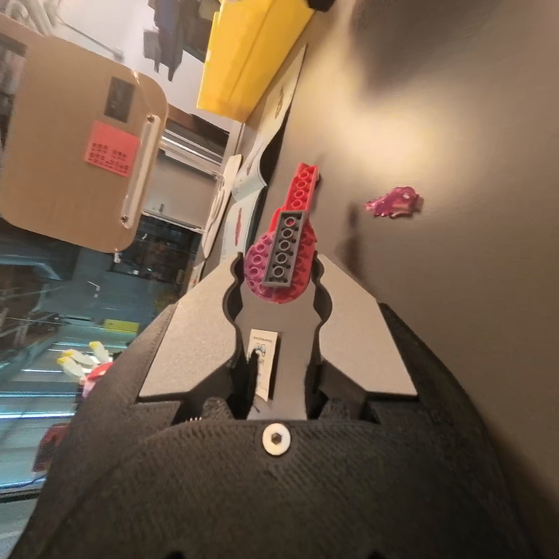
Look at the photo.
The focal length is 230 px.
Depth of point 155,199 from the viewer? Approximately 3723 millimeters.
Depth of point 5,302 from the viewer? Approximately 3863 millimeters.
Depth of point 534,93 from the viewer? Approximately 81 millimeters.
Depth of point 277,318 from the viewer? Approximately 194 millimeters.
